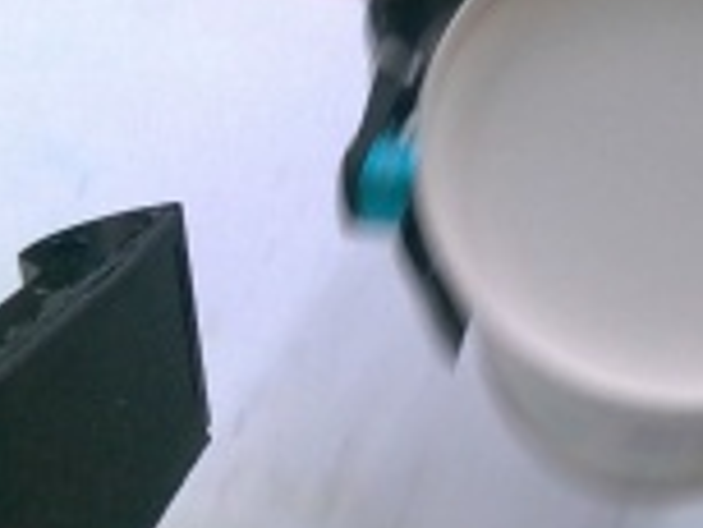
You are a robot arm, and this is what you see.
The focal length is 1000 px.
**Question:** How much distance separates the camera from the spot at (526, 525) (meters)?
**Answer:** About 0.278 m

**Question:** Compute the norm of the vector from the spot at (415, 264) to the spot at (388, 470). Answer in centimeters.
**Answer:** About 15.5 cm

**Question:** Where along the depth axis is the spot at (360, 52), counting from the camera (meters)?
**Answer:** About 0.501 m

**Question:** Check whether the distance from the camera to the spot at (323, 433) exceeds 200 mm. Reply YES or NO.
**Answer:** YES

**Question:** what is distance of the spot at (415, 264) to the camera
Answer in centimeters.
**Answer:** About 15.3 cm

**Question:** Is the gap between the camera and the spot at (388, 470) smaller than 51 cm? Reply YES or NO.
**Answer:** YES

